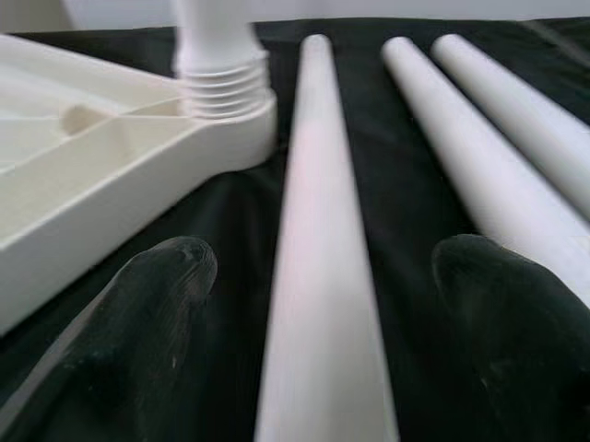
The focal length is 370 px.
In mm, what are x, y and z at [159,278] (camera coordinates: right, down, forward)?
(-26, 12, 73)

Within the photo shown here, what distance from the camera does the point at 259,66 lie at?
8.80 inches

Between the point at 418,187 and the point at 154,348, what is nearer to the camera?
the point at 154,348

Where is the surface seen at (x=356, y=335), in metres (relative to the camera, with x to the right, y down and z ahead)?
(0.020, 0.039, 0.121)

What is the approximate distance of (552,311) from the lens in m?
0.063

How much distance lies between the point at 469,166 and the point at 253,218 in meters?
0.123

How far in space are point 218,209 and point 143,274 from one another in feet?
0.489

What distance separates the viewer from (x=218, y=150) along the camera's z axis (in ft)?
0.765

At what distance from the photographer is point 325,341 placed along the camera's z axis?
0.389 feet

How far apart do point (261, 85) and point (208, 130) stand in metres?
0.045

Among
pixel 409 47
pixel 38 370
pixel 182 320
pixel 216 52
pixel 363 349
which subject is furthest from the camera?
pixel 409 47

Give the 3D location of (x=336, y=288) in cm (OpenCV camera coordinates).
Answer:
(1.5, 2.6, 13.7)

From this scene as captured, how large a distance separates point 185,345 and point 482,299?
6.4 cm

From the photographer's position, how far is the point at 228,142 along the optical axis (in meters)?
0.234

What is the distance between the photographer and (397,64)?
0.337 m

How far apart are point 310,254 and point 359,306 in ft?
0.100

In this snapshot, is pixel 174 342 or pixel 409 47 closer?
pixel 174 342

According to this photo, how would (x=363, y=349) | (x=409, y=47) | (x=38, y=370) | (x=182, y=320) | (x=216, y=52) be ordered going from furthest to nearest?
(x=409, y=47) > (x=216, y=52) > (x=363, y=349) > (x=182, y=320) > (x=38, y=370)

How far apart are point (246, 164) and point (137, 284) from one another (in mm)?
188

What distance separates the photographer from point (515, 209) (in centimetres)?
17.0

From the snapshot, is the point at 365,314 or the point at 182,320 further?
the point at 365,314

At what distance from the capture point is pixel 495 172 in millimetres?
188

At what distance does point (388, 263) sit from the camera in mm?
179
